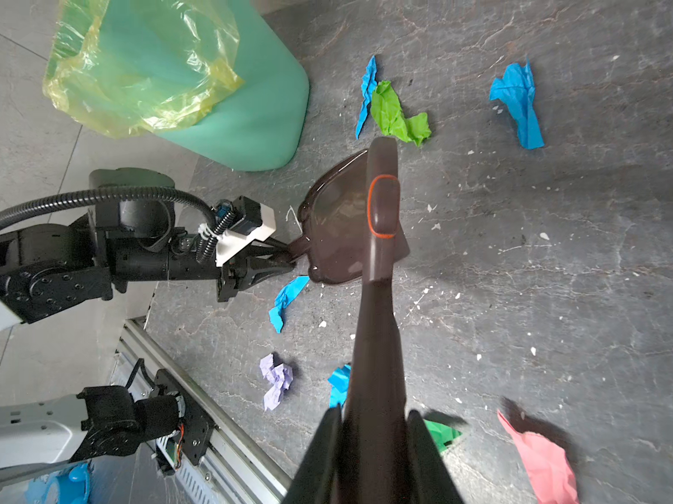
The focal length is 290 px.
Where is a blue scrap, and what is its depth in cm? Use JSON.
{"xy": [515, 88], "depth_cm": 30.7}
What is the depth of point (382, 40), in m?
0.442
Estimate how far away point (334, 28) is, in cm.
50.3
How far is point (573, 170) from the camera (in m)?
0.283
